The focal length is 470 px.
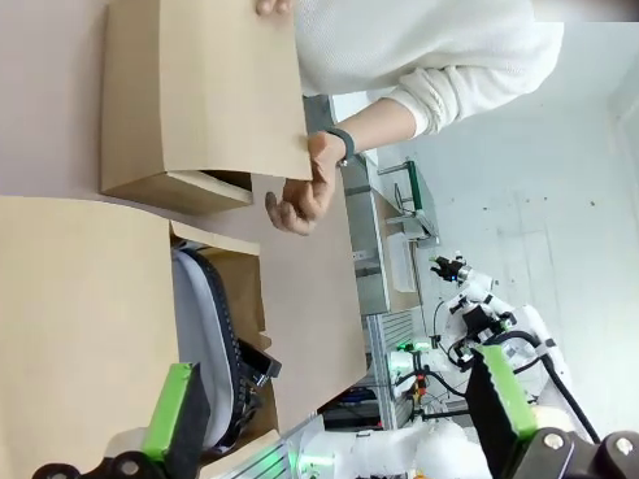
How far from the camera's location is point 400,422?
2.196 meters

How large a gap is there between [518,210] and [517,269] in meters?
0.453

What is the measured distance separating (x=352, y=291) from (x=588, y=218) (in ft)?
9.403

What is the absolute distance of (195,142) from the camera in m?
0.459

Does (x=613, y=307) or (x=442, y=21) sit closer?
(x=442, y=21)

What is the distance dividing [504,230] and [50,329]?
140.91 inches

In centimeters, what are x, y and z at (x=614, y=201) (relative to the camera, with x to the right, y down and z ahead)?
(231.6, -30.1, 318.8)

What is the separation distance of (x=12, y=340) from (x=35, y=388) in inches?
1.36

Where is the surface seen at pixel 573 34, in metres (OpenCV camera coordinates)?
(1.662, -1.346, 2.573)

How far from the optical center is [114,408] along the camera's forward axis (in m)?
0.309

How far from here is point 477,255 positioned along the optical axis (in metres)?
3.525

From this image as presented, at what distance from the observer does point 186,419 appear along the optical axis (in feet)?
0.373

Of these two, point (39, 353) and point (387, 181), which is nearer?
point (39, 353)

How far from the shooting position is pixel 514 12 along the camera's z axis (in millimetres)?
666

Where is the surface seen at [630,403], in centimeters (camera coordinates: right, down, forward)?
(247.8, 128.9, 301.6)

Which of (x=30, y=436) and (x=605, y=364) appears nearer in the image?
(x=30, y=436)

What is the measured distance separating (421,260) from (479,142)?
55.22 inches

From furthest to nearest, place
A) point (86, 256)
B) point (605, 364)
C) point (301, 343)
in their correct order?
point (605, 364) > point (301, 343) > point (86, 256)

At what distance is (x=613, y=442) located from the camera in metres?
0.081

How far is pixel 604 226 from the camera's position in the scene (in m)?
3.208

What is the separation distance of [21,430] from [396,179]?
223.5 centimetres

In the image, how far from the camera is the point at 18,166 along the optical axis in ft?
1.144

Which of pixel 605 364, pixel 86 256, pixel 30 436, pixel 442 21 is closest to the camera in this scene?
pixel 30 436
